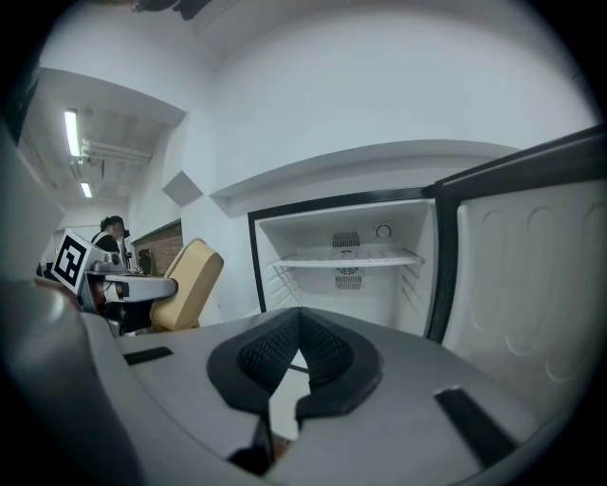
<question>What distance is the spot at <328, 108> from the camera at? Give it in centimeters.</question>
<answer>49.0 centimeters</answer>
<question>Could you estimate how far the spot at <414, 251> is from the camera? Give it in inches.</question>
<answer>11.0 inches</answer>
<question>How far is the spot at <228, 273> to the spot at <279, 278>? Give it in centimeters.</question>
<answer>70.4 centimeters</answer>
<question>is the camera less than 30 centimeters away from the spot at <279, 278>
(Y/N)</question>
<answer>N</answer>
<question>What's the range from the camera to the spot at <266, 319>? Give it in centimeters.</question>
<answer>9.0 centimeters</answer>
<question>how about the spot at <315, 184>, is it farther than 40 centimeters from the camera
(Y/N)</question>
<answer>Y</answer>
